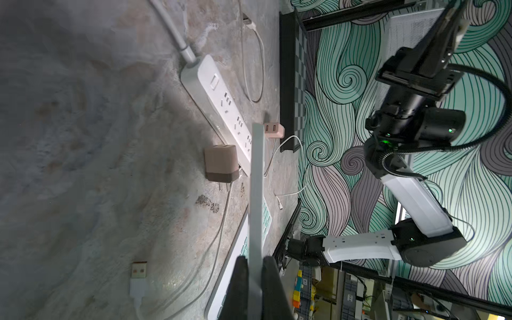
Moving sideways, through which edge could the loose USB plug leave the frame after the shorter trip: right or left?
Left.

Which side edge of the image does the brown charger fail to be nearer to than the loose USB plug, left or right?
Left.

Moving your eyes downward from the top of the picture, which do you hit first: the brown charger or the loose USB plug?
The brown charger.

